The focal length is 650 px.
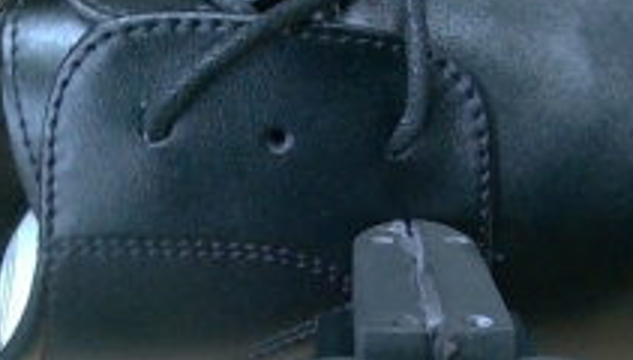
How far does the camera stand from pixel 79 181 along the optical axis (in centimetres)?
10.4

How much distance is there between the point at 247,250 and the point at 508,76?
0.051 m

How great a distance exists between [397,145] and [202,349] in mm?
56

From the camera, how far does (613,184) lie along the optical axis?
0.340 feet

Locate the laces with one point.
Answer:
[322,4]

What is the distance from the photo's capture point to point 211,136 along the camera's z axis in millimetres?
105

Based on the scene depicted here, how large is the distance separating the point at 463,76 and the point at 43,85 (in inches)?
2.57

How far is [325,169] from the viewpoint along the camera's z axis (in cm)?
10.8

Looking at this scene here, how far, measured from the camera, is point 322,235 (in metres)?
0.112

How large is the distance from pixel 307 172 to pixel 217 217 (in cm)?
1.7

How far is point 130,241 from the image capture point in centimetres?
10.7

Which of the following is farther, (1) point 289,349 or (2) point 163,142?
(1) point 289,349

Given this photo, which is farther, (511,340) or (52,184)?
(52,184)

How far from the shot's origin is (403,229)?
110mm

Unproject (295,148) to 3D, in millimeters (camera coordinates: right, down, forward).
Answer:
(-3, -5, 106)

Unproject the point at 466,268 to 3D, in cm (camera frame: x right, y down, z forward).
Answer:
(2.1, 1.3, 9.1)

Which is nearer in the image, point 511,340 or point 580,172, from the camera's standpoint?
point 511,340

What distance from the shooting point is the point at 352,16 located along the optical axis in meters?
0.101
